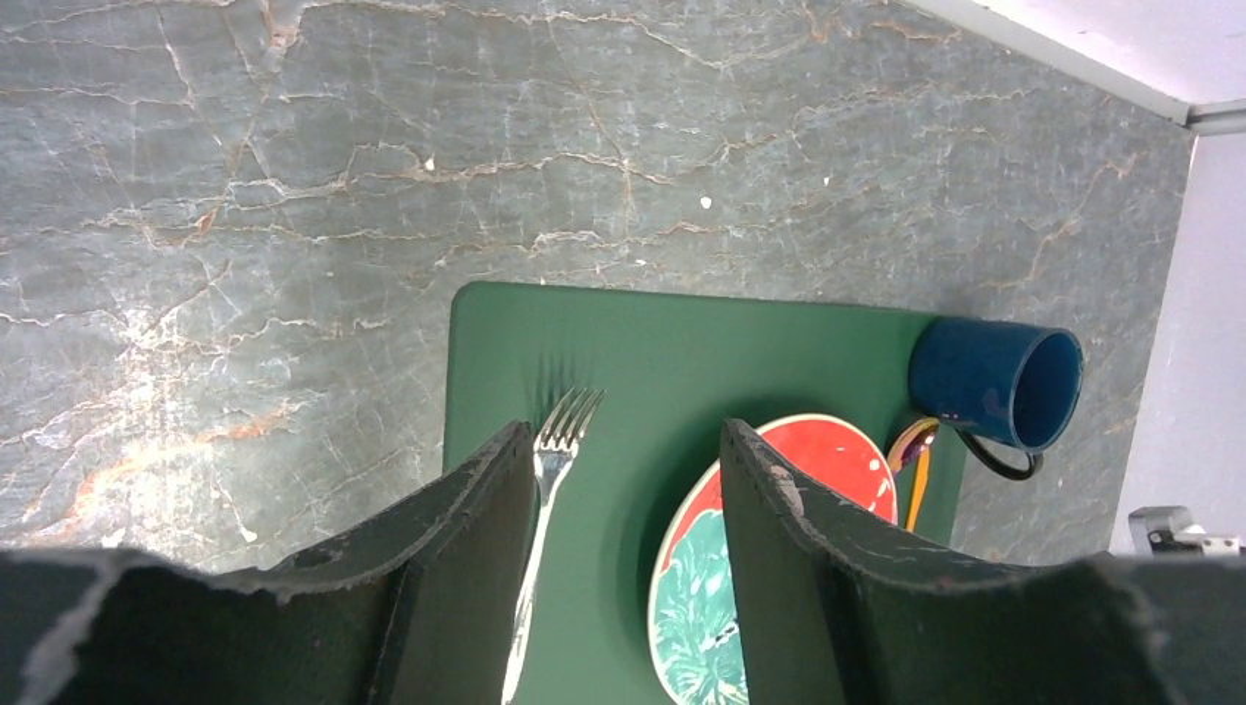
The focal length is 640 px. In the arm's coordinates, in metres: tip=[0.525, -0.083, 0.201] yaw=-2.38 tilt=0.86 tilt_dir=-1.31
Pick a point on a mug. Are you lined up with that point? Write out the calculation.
Mug: at (992, 367)
Going straight down, the gripper lands at: (443, 344)
Offset right in the image ≈ 0.354 m
Offset up in the image ≈ -0.035 m
Image right, in the arm's axes = (cos(yaw), sin(yaw)) = (cos(-2.38), sin(-2.38)) = (-0.724, -0.690)
Image up, in the arm's axes = (-sin(yaw), cos(yaw)) = (0.690, -0.724)
Move = offset right × image right + offset up × image up = 0.354 × (-0.724, -0.690) + (-0.035) × (0.690, -0.724) = (-0.280, -0.219) m
Target = tip + move = (0.525, -0.083) + (-0.280, -0.219) = (0.245, -0.302) m
Length of the move = √((-0.280)² + (-0.219)²) = 0.355 m
Lined up (within 0.02 m)? 0.355 ≥ 0.02, so no
